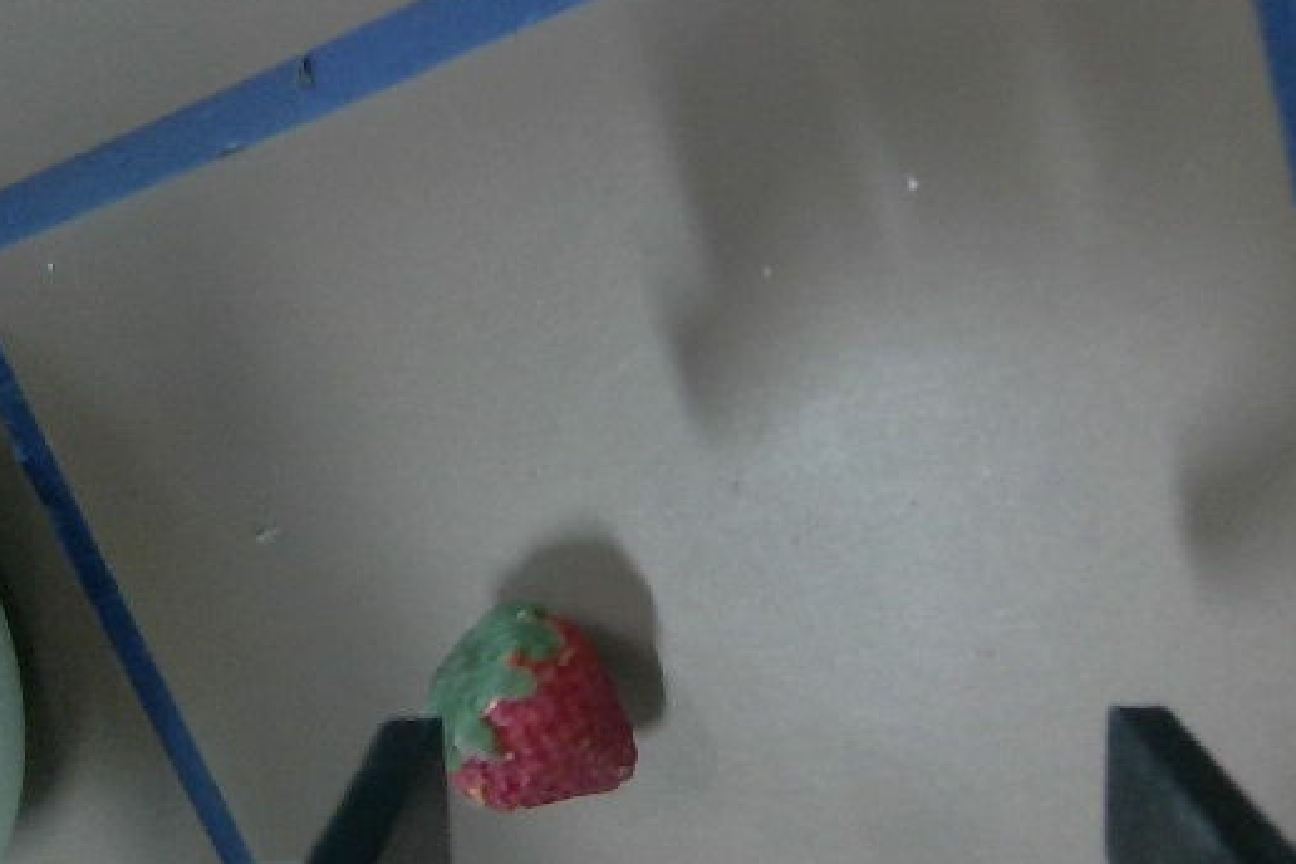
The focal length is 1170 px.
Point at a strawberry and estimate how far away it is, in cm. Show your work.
Location: (523, 694)
Endpoints: (502, 606), (552, 800)
Apparent span = √((552 - 502)² + (800 - 606)²) = 200 px
Real span ≈ 3.4 cm
Depth = focal length · real span / apparent span = 1170 · 3.4 / 200 = 19.9 cm
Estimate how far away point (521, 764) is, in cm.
19.3
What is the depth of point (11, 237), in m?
0.22
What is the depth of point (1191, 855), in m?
0.12
